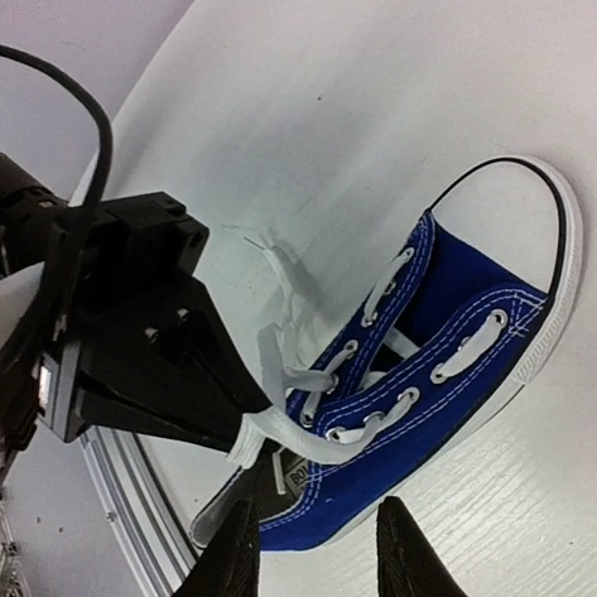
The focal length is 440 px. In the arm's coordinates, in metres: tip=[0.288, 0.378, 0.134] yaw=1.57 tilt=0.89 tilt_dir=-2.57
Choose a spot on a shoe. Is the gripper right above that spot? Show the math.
Shoe: pixel (458, 325)
Where the gripper would land: (473, 447)
Error right in the picture ≈ 0.009 m (measured parallel to the ground, though from here the point appears left of the landing spot)
Error up in the picture ≈ 0.056 m
Picture right, in the arm's axes = (cos(yaw), sin(yaw)) = (cos(1.57), sin(1.57)) = (0.001, 1.000)
Picture up, in the arm's axes = (-sin(yaw), cos(yaw)) = (-1.000, 0.001)
Move = error right * picture right + error up * picture up = 0.009 * (0.001, 1.000) + 0.056 * (-1.000, 0.001) = (-0.056, 0.009) m
New position = tip + move = (0.288, 0.378) + (-0.056, 0.009) = (0.232, 0.387) m
Distance to move = sqrt((-0.056)^2 + 0.009^2) = 0.057 m
Lined up (within 0.02 m)? 0.057 >= 0.02, so no
